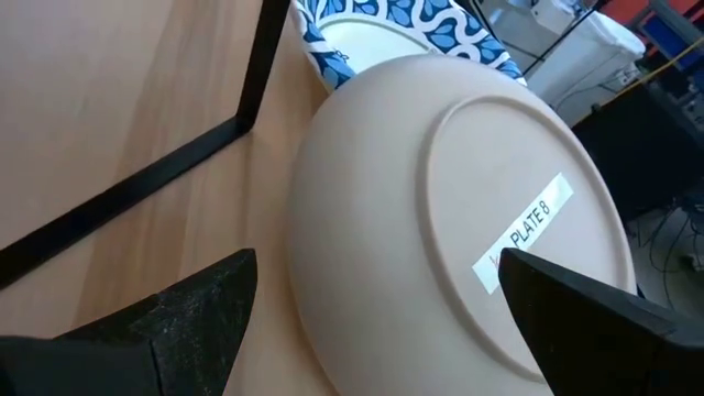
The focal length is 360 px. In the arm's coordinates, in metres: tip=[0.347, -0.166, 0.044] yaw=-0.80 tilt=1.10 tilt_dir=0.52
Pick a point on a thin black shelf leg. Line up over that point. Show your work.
Thin black shelf leg: pixel (246, 100)
Where the gripper would land: (375, 269)
Gap right in the image ≈ -0.052 m
Gap up in the image ≈ 0.089 m
Image right, in the arm's axes = (cos(yaw), sin(yaw)) = (cos(-0.80), sin(-0.80)) = (0.697, -0.717)
Image up, in the arm's axes = (-sin(yaw), cos(yaw)) = (0.717, 0.697)
Move = gap right * image right + gap up * image up = -0.052 * (0.697, -0.717) + 0.089 * (0.717, 0.697) = (0.028, 0.099) m
Goal = tip + move = (0.347, -0.166) + (0.028, 0.099) = (0.375, -0.067) m
Length of the move = sqrt(0.028^2 + 0.099^2) = 0.103 m
Lined up already (within 0.02 m)? 0.103 >= 0.02, so no
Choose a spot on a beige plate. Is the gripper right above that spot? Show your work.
Beige plate: pixel (463, 220)
Where the gripper would land: (375, 269)
Gap right in the image ≈ 0.029 m
Gap up in the image ≈ 0.020 m
Image right, in the arm's axes = (cos(yaw), sin(yaw)) = (cos(-0.80), sin(-0.80)) = (0.697, -0.717)
Image up, in the arm's axes = (-sin(yaw), cos(yaw)) = (0.717, 0.697)
Move = gap right * image right + gap up * image up = 0.029 * (0.697, -0.717) + 0.020 * (0.717, 0.697) = (0.035, -0.007) m
Goal = tip + move = (0.347, -0.166) + (0.035, -0.007) = (0.382, -0.173) m
Length of the move = sqrt(0.035^2 + (-0.007)^2) = 0.036 m
Lined up (within 0.02 m)? 0.036 >= 0.02, so no
